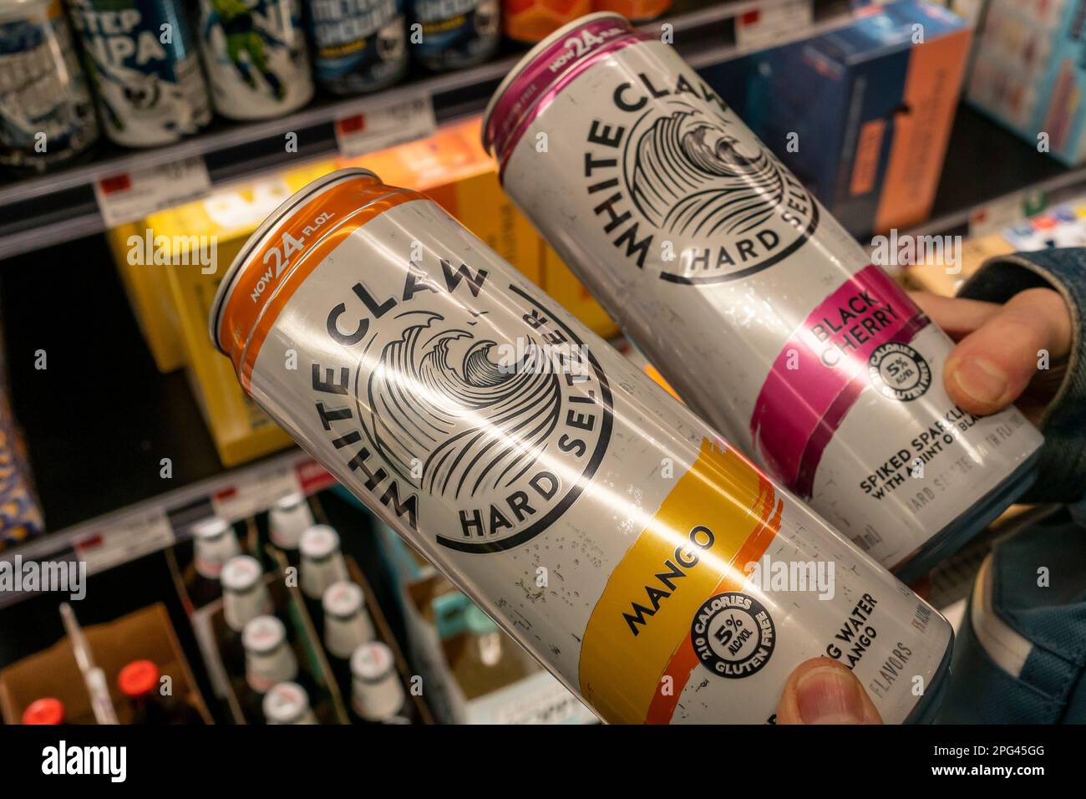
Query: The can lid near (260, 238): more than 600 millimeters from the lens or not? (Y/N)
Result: N
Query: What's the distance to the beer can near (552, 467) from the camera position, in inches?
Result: ~14 inches
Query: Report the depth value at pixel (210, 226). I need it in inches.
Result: ~21 inches
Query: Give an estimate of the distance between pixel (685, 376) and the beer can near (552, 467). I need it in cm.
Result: ~6 centimeters
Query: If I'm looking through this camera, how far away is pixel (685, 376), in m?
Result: ~0.41 meters
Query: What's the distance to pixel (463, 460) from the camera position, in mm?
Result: ~364 millimeters
